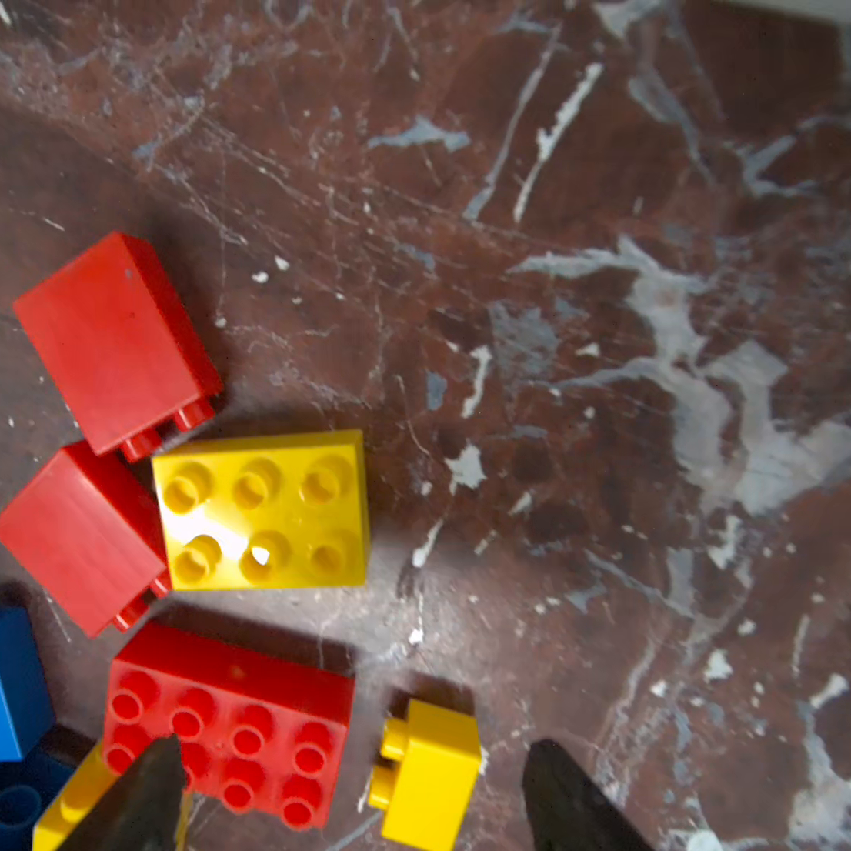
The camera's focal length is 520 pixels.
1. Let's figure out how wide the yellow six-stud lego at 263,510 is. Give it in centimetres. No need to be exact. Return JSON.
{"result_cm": 3}
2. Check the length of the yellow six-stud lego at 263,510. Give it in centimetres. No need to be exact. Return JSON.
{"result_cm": 5}
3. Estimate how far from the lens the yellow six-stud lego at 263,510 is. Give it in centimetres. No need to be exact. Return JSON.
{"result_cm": 12}
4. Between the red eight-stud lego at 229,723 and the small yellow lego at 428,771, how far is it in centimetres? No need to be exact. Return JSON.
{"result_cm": 5}
